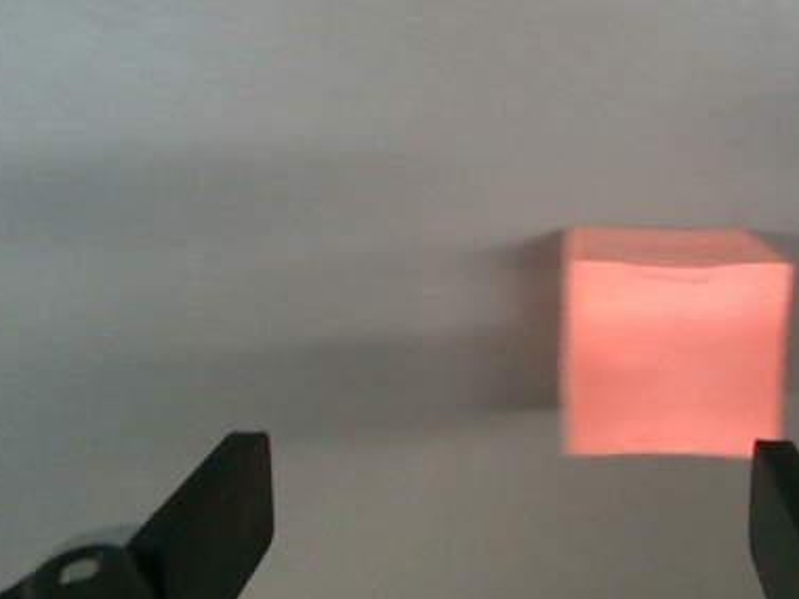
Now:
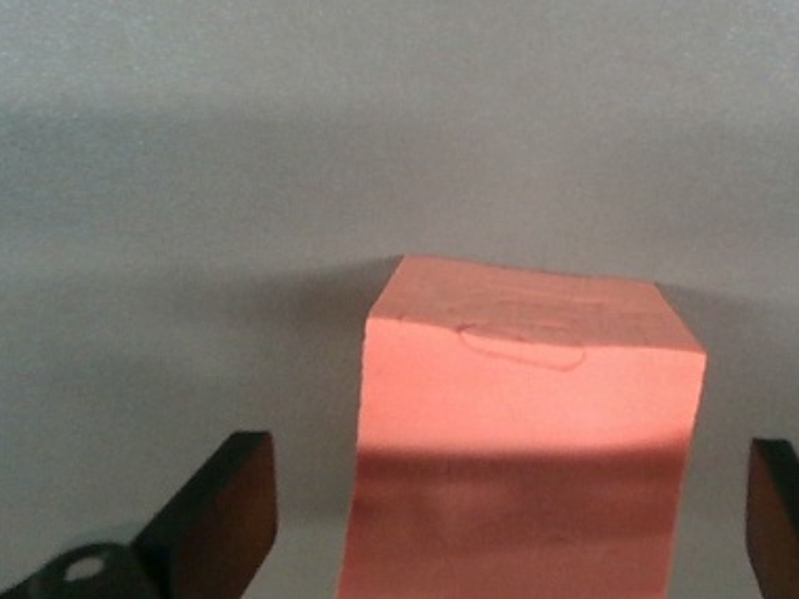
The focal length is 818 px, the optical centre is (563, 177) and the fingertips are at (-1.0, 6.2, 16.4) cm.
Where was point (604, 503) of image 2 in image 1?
[733, 377]
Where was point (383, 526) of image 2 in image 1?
[594, 395]
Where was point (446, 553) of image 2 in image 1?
[635, 410]
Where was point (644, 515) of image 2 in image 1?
[759, 387]
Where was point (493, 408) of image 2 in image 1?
[656, 311]
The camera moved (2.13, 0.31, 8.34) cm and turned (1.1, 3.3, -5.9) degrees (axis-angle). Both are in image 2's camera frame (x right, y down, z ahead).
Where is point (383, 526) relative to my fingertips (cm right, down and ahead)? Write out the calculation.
Same point in image 1: (594, 395)
Lens distortion: small
With the camera's turn undone = (594, 395) rotated by (-1.1, -3.3, 5.9) degrees = (523, 412)
Parallax in x = 523 - 383 = 140 px
Pixels from centre = 523 - 563 = -40 px
Depth = (focal length × move right - pixels from centre × move ahead) / parallax = (818 × 2.13 - (-40) × 8.34) / 140 = (1742.34 - (-333.6)) / 140 = 2075.94 / 140 = 14.8 cm
Right of the camera = (x - centre x) × depth / focal length = (383 - 563) × 14.8 / 818 = -3.3 cm
Down from the camera = (y - centre y) × depth / focal length = (526 - 177) × 14.8 / 818 = 6.3 cm
Offset = (right, down, depth) - fingertips = (-3.3, 6.3, 14.8) - (-1.0, 6.2, 16.4) = (-2.3, 0.1, -1.6) cm
Would the fingertips close on that exact spot? maybe
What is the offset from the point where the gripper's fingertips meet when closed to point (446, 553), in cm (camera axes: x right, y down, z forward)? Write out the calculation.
Same point in image 1: (635, 410)
Lens distortion: small
With the camera's turn undone = (635, 410) rotated by (-1.1, -3.3, 5.9) degrees = (563, 430)
Parallax in y = 430 - 553 = -123 px
Pixels from centre = 430 - 177 = 253 px
Depth = (focal length × move down - pixels from centre × move ahead) / parallax = (818 × 0.31 - 253 × 8.34) / (-123) = (253.58 - 2110.02) / (-123) = -1856.44 / (-123) = 15.1 cm
Right of the camera = (x - centre x) × depth / focal length = (446 - 563) × 15.1 / 818 = -2.2 cm
Down from the camera = (y - centre y) × depth / focal length = (553 - 177) × 15.1 / 818 = 6.9 cm
Offset = (right, down, depth) - fingertips = (-2.2, 6.9, 15.1) - (-1.0, 6.2, 16.4) = (-1.2, 0.7, -1.3) cm
Would the fingertips close on that exact spot? yes
